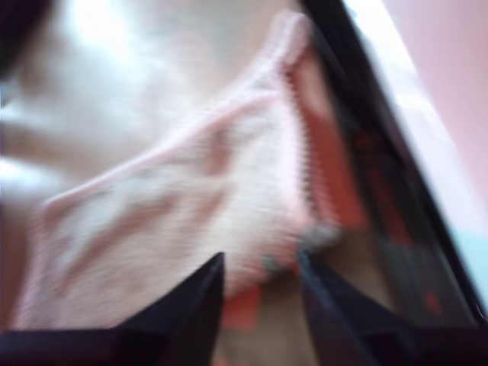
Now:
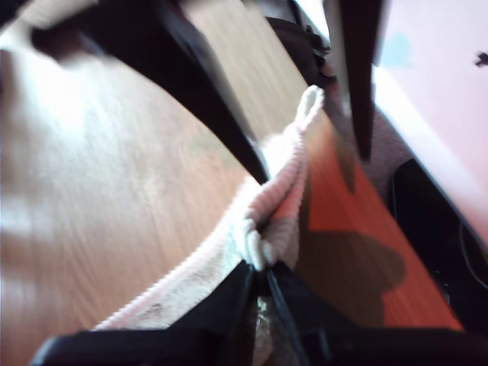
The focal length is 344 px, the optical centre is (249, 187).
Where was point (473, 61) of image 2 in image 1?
out of view
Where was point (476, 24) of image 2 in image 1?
out of view
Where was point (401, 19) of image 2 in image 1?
out of view
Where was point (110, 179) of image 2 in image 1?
[110, 76]
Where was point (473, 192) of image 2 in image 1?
[409, 73]
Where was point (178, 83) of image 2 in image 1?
moved
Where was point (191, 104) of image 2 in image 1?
moved
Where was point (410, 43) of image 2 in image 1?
out of view
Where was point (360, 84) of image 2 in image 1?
moved
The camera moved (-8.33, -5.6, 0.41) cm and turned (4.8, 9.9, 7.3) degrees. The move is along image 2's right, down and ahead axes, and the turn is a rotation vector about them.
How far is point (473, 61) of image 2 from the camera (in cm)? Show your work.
In image 1: out of view, so can't triangulate
Estimated depth ≈ 21.5 cm
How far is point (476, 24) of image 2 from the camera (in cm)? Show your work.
In image 1: out of view, so can't triangulate
Estimated depth ≈ 22.0 cm
